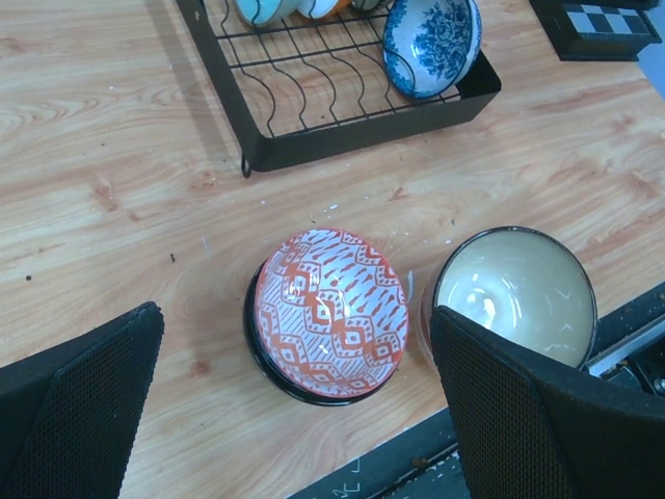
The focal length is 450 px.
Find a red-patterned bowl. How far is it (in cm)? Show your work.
Pixel: (329, 312)
Opposite edges: (323, 402), (337, 230)
Apparent size = sqrt((337 - 323)^2 + (402 - 230)^2) = 173 px
Physical size ≈ 12.0 cm
Distance from the camera = focal length * physical size / apparent size = 450 * 12.0 / 173 = 31.2 cm
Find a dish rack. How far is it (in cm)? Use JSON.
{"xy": [315, 106], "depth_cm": 48.3}
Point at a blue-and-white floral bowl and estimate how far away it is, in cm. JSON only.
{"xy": [433, 26], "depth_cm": 49.7}
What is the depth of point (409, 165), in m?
0.486
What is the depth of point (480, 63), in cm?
48.1
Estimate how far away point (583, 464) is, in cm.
6.9
